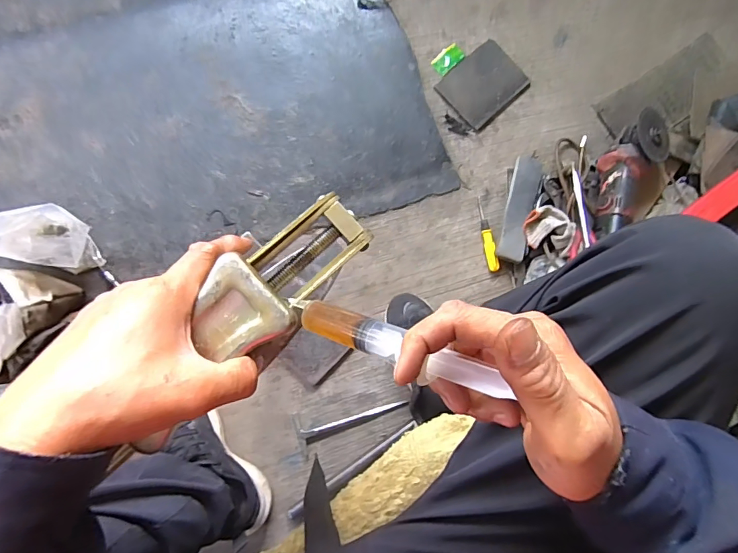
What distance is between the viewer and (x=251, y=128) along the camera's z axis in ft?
2.312

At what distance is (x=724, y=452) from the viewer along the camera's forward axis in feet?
0.723

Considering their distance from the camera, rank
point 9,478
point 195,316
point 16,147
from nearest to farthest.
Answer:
1. point 9,478
2. point 195,316
3. point 16,147

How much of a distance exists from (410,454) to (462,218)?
1.377 ft

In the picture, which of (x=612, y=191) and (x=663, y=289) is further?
(x=612, y=191)

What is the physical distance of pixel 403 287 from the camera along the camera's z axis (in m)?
0.723

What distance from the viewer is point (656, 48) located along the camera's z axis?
76.9cm

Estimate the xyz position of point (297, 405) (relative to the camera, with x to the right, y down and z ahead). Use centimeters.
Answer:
(-10.8, 19.8, 67.9)

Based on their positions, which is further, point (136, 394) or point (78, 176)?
point (78, 176)

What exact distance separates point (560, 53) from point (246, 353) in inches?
31.44

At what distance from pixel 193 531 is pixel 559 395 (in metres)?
0.462

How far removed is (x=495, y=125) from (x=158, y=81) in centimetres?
54.8

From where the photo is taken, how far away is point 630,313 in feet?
0.964

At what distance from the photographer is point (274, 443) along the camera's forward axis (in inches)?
26.24

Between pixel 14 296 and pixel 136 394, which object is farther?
pixel 14 296

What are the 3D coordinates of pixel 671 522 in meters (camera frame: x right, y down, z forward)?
(0.147, 0.120, 0.203)

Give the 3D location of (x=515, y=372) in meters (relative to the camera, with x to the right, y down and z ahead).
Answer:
(0.061, 0.040, 0.178)

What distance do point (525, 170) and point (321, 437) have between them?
55.9 centimetres

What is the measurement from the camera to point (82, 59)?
26.36 inches

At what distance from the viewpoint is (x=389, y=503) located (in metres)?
0.445

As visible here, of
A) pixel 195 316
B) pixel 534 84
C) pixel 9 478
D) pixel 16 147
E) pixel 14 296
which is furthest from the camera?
pixel 534 84

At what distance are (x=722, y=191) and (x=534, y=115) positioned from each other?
0.334 meters

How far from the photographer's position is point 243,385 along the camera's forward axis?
0.880ft
